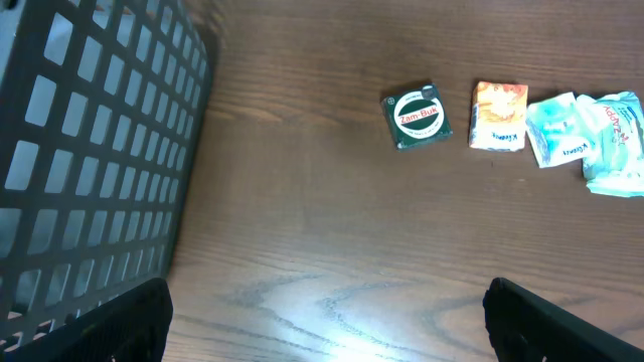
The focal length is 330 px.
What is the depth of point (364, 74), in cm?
40.8
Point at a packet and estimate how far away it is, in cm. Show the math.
Location: (614, 164)
Edges: (609, 95), (618, 195)
Size in pixels = sqrt((618 - 609)^2 + (195 - 95)^2) = 100 px
Real size ≈ 11.1 cm
Depth = focal length * real size / size in pixels = 330 * 11.1 / 100 = 36.6 cm
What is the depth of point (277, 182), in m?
0.398
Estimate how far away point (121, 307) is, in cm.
7.8
